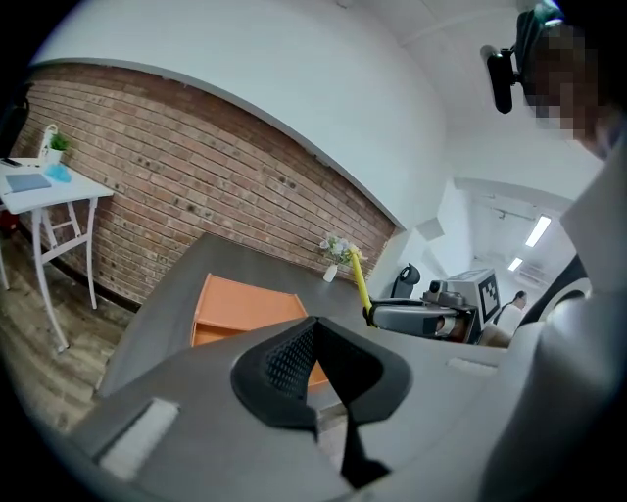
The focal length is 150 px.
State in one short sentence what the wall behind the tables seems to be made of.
The wall seems to be made of bricks, with a smooth white section above.
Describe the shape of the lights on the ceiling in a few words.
Long, thin rectangles
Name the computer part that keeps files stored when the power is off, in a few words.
A hard drive or SSD
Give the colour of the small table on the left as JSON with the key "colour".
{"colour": "white"}
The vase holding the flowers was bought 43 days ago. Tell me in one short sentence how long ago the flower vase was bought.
The flower vase was bought 43 days ago.
What's the distance between the counter near (x=187, y=285) and the point at (x=178, y=225)? In centimeters, please. Digits only.
54.4
